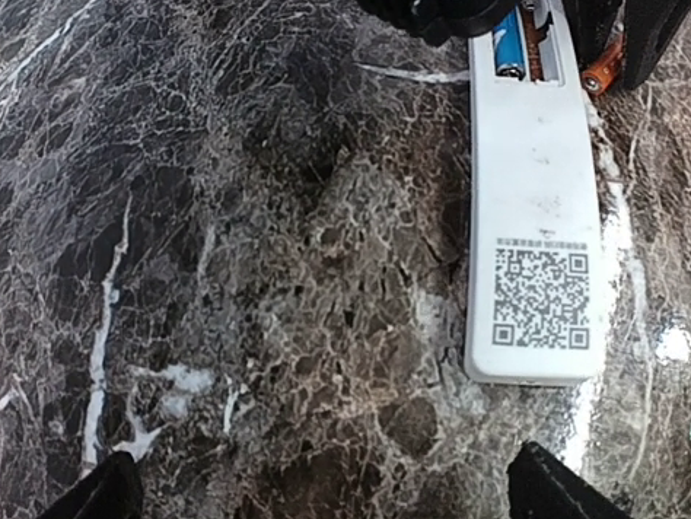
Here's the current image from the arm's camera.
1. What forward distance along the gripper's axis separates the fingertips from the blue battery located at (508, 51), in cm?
Something like 9.6 cm.
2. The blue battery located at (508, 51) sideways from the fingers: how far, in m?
About 0.060 m to the right, I think.
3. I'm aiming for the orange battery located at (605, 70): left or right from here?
For the orange battery located at (605, 70), it's right.
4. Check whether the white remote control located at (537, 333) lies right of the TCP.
Yes.
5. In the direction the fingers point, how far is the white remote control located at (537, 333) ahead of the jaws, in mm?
That'd be 28 mm.
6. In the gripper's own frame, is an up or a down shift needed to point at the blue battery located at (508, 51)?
For pointing at the blue battery located at (508, 51), the required vertical shift in the gripper frame is up.
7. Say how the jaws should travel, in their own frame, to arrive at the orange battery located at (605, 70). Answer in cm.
Move 10.2 cm to the right, 7.2 cm up and 10.2 cm forward.
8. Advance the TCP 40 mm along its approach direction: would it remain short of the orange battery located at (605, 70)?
Yes.
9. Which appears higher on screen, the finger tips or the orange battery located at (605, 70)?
The orange battery located at (605, 70) is higher in the picture.
